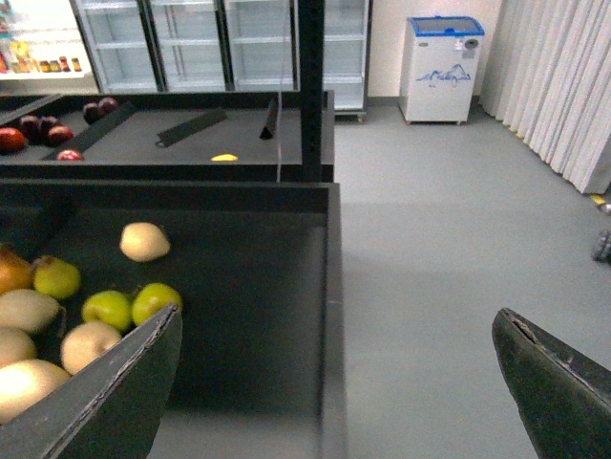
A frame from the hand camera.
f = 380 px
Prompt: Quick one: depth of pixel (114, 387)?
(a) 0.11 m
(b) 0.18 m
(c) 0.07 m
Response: c

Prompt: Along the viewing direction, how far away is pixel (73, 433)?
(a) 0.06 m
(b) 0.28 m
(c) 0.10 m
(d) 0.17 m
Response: a

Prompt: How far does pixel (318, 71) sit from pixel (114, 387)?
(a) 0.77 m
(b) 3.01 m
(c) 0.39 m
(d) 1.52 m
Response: a

